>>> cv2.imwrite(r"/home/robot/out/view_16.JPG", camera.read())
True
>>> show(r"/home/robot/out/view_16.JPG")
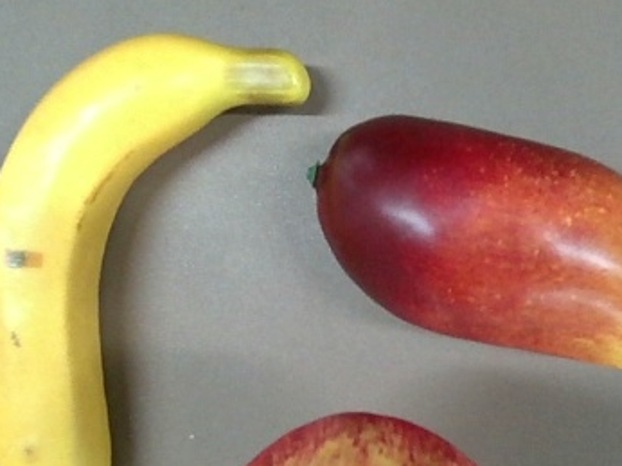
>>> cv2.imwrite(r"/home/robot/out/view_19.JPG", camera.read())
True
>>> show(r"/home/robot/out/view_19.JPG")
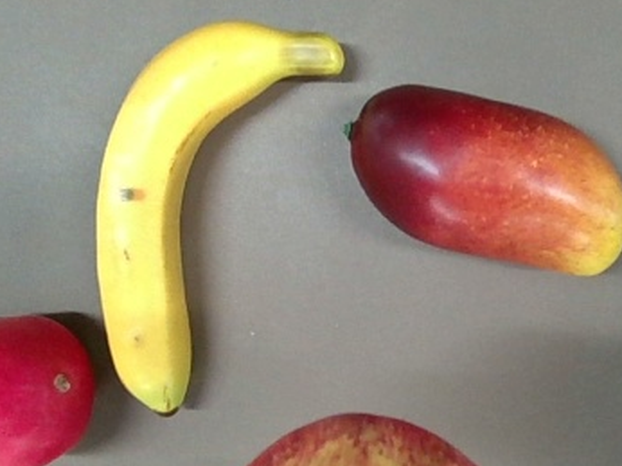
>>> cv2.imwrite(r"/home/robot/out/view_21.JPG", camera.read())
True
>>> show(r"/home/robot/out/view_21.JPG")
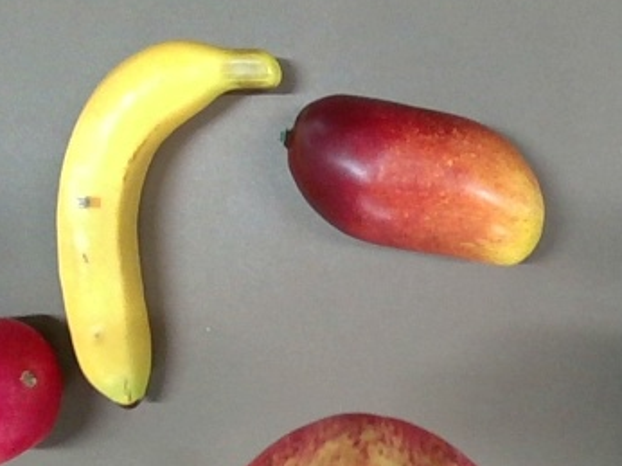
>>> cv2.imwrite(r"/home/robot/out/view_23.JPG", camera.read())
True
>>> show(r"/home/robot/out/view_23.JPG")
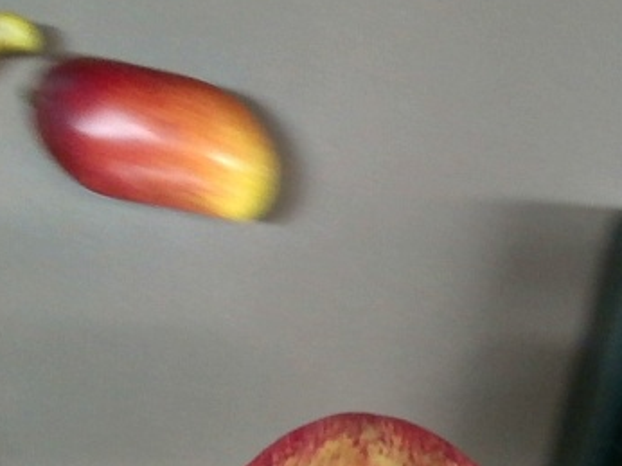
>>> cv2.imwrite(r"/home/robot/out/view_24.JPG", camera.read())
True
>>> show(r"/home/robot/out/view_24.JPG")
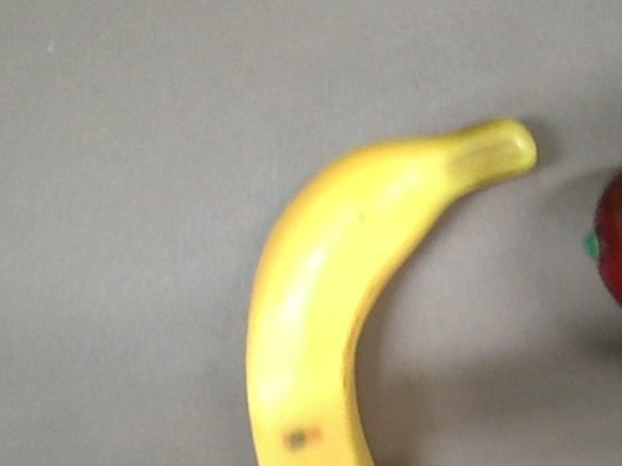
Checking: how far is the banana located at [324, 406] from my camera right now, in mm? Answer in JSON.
{"result_mm": 204}
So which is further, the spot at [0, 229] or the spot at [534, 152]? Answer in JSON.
{"result": "spot at [0, 229]"}
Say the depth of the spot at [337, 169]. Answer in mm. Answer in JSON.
{"result_mm": 207}
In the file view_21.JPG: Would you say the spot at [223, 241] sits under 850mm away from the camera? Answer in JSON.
{"result": true}
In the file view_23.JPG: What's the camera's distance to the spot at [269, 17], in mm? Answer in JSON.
{"result_mm": 369}
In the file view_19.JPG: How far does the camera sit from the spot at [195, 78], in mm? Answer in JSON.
{"result_mm": 312}
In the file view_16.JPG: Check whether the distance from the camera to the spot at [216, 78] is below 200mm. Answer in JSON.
{"result": false}
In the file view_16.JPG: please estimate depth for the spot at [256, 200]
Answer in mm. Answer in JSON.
{"result_mm": 262}
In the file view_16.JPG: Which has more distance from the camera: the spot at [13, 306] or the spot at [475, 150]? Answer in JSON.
{"result": "spot at [13, 306]"}
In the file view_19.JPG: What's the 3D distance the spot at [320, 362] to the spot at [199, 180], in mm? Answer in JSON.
{"result_mm": 106}
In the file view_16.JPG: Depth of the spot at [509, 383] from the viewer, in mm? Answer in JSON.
{"result_mm": 241}
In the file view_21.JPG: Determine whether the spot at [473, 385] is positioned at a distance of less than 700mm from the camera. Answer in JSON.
{"result": true}
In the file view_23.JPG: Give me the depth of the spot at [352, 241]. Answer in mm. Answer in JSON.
{"result_mm": 364}
